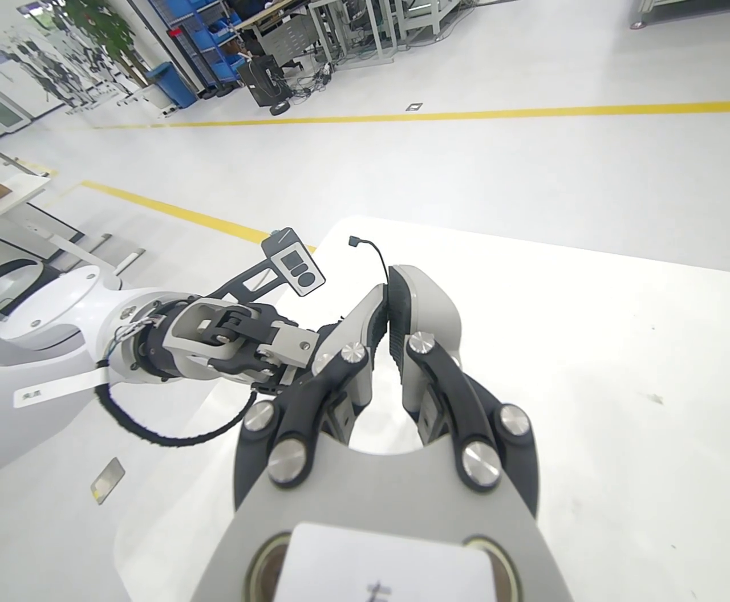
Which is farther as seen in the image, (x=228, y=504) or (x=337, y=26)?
(x=337, y=26)

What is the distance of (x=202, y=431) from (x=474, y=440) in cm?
45.3

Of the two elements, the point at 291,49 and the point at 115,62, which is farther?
the point at 115,62

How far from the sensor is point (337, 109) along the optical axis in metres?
2.640

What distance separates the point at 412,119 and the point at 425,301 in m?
2.437

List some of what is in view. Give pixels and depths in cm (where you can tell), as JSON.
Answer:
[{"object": "thin black zip tie", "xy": [355, 241]}, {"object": "small flat silver tag", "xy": [106, 481], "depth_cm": 115.0}]

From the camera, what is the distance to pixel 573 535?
0.730ft

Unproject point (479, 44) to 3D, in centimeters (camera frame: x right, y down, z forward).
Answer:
(93.3, -240.5, 257.3)

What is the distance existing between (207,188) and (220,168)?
12.98 inches

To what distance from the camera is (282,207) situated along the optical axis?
6.242 ft

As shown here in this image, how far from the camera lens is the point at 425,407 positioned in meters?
0.085

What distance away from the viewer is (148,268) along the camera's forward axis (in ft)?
6.212

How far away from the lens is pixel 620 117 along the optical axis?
1466 mm

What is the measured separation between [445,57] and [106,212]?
3.848m

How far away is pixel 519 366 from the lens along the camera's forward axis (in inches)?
12.18

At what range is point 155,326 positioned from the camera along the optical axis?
183 millimetres

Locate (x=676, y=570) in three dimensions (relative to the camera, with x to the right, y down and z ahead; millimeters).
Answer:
(231, 230, 196)

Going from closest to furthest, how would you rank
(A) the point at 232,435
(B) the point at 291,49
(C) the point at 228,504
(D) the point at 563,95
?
(C) the point at 228,504 < (A) the point at 232,435 < (D) the point at 563,95 < (B) the point at 291,49
